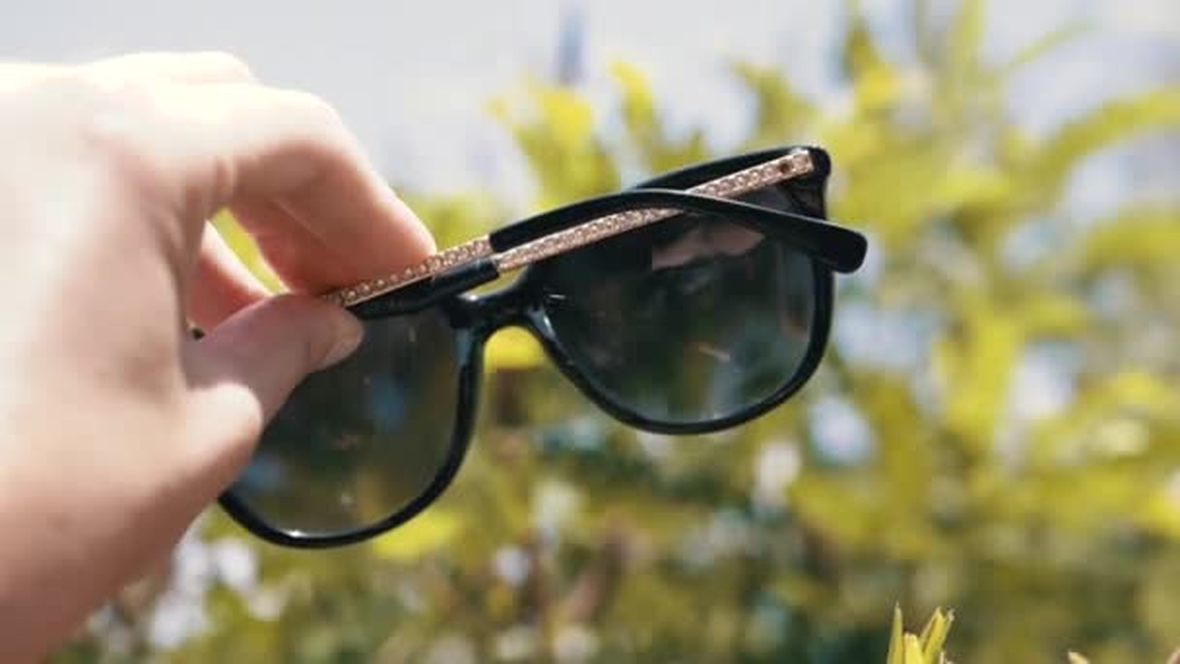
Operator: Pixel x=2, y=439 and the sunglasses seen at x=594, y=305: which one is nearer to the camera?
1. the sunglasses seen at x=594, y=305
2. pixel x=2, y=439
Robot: 2. pixel x=2, y=439
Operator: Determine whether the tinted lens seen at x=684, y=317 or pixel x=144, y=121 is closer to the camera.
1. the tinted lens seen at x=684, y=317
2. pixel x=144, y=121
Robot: 2. pixel x=144, y=121
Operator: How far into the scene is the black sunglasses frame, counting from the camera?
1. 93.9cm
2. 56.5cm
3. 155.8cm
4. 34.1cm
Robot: 2. 56.5cm
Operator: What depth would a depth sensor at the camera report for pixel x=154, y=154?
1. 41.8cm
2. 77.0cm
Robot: 1. 41.8cm
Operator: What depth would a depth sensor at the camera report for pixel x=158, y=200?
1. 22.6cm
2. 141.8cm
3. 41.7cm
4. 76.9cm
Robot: 3. 41.7cm
